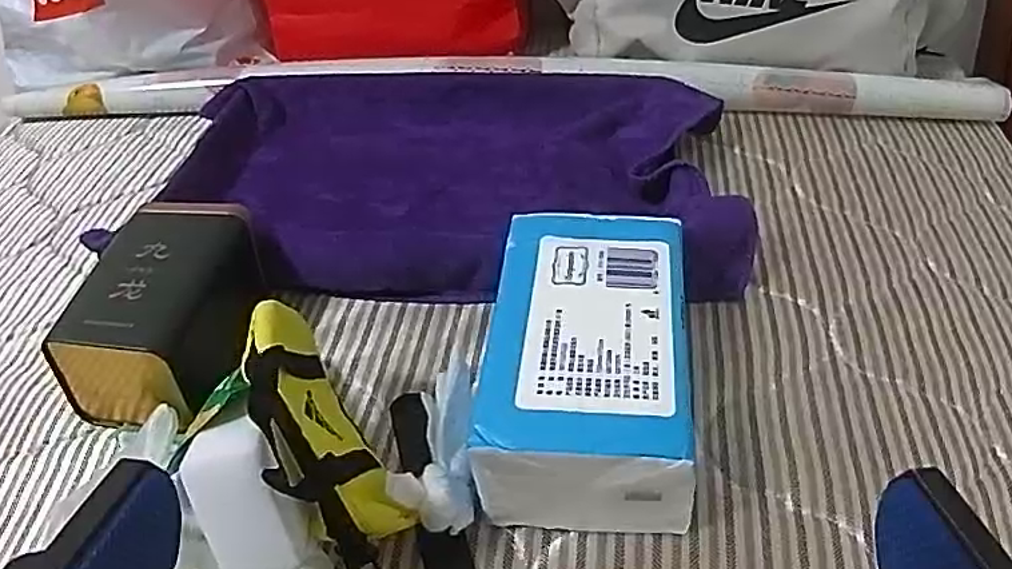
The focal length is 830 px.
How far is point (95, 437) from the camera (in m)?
0.385
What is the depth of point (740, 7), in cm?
61.5
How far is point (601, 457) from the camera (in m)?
0.307
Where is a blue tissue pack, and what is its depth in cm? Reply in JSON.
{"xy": [581, 437], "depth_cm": 31.2}
